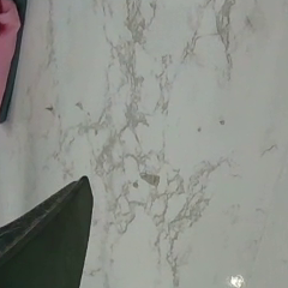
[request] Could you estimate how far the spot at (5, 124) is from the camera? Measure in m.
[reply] From the viewpoint of this photo, the spot at (5, 124) is 0.635 m away.
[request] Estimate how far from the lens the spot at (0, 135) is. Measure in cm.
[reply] Looking through the camera, the spot at (0, 135) is about 65.4 cm away.
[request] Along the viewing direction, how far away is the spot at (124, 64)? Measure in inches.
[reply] Seen from the camera, the spot at (124, 64) lies at a depth of 14.8 in.
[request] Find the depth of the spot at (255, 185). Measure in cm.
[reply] Measured from the camera, the spot at (255, 185) is 26.8 cm away.
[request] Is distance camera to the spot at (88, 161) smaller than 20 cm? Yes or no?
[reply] no
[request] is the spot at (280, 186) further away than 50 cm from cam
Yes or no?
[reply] no
